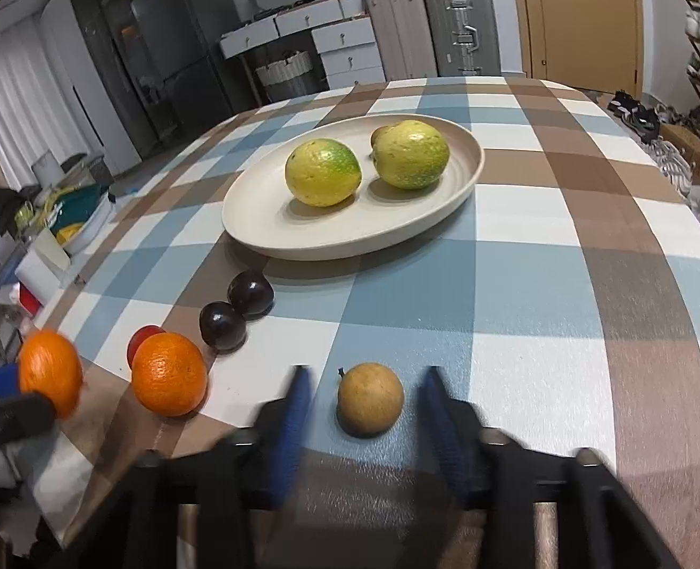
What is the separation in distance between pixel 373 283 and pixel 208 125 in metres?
2.572

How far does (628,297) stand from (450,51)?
1.880 m

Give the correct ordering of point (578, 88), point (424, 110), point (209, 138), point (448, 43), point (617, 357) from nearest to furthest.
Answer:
point (617, 357) < point (424, 110) < point (209, 138) < point (448, 43) < point (578, 88)

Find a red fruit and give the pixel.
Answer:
(141, 340)

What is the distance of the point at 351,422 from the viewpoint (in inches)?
4.40

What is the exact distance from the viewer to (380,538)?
8.9cm

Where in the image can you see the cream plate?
[298, 241]

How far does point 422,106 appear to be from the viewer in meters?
0.358

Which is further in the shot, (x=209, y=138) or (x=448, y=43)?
(x=448, y=43)

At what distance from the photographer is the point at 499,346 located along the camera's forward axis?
0.423 feet

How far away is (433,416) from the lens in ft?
0.316

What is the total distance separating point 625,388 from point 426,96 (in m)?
0.418

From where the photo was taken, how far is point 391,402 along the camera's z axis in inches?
4.32

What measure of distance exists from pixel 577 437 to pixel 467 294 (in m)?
0.086

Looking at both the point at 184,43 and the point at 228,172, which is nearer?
the point at 228,172

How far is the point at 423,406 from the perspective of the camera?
0.396 feet

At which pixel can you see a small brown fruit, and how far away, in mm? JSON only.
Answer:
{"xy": [371, 397], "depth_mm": 109}

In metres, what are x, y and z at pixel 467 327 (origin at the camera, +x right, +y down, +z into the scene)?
(0.053, 0.019, 0.140)

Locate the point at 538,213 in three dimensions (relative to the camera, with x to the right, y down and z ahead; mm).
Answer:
(118, -46, 178)

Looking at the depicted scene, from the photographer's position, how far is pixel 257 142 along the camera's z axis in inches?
16.44
